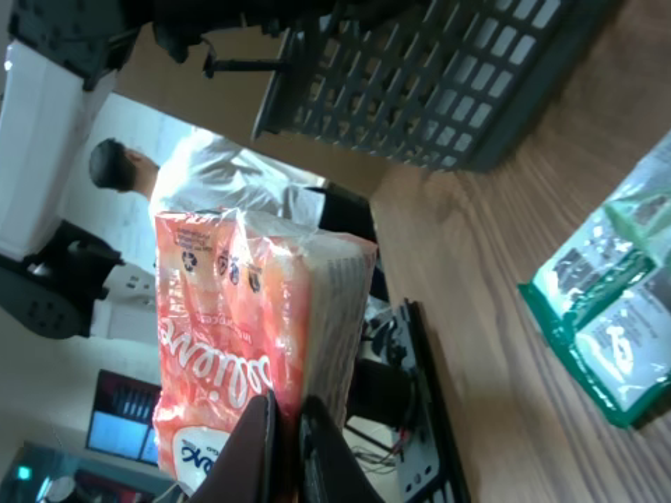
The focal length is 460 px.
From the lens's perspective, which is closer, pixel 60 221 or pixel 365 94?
pixel 60 221

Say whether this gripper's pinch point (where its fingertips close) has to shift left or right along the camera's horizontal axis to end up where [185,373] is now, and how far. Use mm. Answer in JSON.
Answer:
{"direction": "left", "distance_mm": 29}

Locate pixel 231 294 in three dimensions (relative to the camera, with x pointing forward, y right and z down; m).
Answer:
(0.104, -0.024, 0.010)

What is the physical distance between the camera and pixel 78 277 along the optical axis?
1.237 ft

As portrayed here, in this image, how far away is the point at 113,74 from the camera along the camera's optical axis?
0.299 m

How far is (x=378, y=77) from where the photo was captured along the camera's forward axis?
0.469 meters

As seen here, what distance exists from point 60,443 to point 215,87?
462.7 centimetres

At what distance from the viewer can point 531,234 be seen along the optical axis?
0.451 m

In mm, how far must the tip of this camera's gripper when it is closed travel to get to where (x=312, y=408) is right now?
13

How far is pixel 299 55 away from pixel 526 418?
1.252ft

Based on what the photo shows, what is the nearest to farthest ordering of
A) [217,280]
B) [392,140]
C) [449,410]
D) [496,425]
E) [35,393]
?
[217,280]
[496,425]
[449,410]
[392,140]
[35,393]

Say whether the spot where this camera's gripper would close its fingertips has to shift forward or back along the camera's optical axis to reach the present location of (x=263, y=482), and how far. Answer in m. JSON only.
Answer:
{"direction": "back", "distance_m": 0.030}

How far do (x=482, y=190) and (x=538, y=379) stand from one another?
0.830ft

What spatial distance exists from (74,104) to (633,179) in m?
0.388

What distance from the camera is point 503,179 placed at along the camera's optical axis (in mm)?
528

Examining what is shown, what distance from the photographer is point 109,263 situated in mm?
405

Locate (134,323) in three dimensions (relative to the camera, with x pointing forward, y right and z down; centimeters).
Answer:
(39.5, -18.2, 6.6)

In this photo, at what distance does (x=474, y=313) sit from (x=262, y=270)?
435 mm

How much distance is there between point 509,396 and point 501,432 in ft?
0.103

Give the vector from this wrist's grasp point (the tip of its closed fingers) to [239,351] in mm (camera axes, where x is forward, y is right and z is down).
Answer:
(9, -12, -11)

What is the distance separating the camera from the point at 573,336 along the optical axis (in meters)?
0.349

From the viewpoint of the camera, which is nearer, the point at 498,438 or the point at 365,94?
the point at 498,438

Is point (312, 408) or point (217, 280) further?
point (217, 280)

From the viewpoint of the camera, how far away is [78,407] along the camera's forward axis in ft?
12.787

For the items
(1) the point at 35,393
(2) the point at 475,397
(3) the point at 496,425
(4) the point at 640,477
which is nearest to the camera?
(4) the point at 640,477

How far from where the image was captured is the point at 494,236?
0.508m

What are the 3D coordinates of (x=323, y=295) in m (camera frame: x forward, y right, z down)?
(0.091, -0.003, 0.009)
